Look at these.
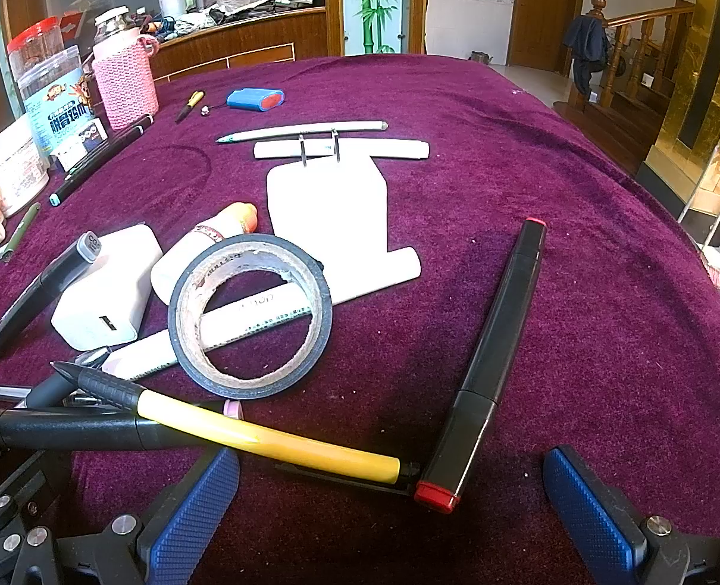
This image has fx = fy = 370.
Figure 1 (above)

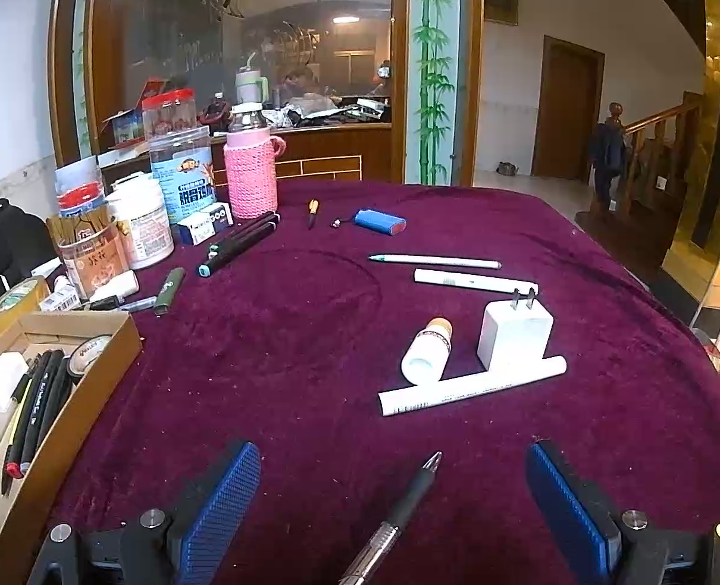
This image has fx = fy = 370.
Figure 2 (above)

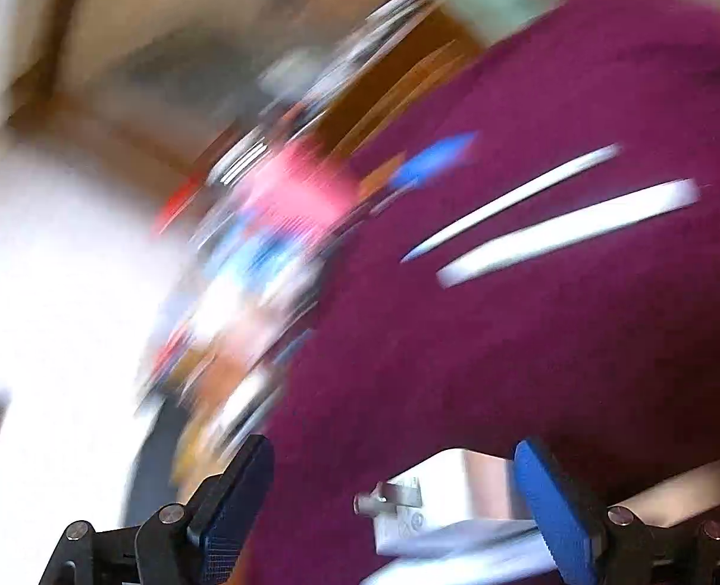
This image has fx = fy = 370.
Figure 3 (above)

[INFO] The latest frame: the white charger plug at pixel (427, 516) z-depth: 0.10 m.
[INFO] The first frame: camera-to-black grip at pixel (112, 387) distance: 0.10 m.
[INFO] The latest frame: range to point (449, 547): 0.11 m.
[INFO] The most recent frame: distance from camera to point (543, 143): 0.22 m.
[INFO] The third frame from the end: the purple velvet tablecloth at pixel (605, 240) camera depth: 0.18 m.
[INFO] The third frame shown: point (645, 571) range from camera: 0.04 m.
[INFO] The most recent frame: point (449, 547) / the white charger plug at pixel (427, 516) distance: 0.03 m.
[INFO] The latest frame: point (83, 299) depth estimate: 1.44 m.
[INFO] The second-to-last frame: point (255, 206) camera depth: 0.55 m.
